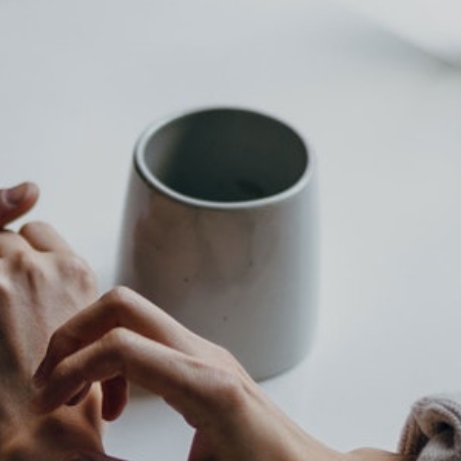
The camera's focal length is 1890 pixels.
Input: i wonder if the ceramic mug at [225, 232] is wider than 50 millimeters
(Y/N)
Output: Y.
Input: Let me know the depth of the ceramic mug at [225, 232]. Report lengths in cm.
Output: 81 centimeters.
